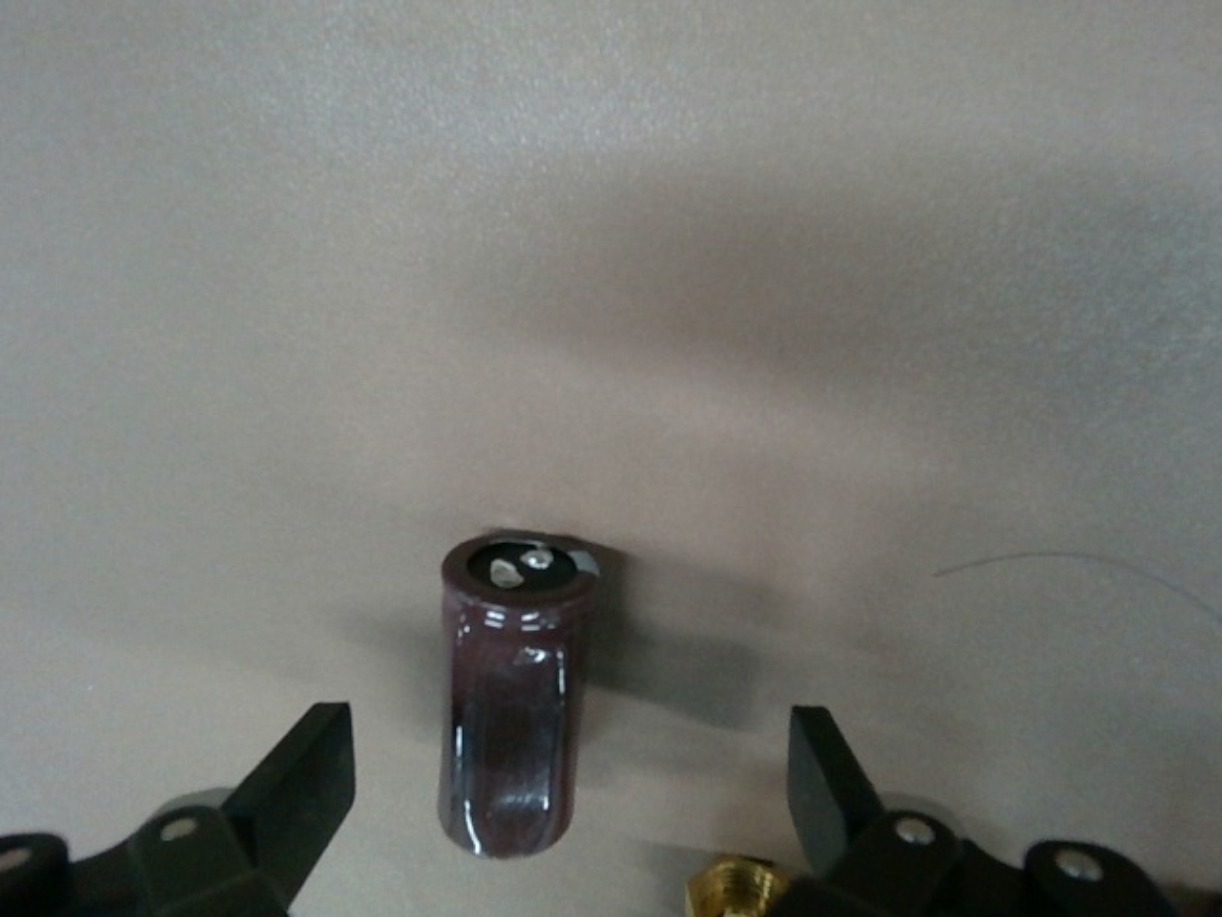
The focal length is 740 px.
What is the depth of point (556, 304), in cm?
13.9
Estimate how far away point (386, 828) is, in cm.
19.1
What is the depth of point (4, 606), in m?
0.19
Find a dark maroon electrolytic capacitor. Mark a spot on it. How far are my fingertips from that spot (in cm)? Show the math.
Where the fingertips would meet: pixel (570, 746), depth ≈ 16.4 cm
Dark maroon electrolytic capacitor: pixel (512, 709), depth ≈ 13.8 cm
Forward = object depth - fingertip depth = 13.8 - 16.4 = -2.6 cm
Right of the fingertips ≈ -0.9 cm
Down from the fingertips ≈ -1.7 cm
Straight-line distance = √(forward² + right² + down²) = √((-2.6)² + (-0.9)² + (-1.7)²) = 3.2 cm
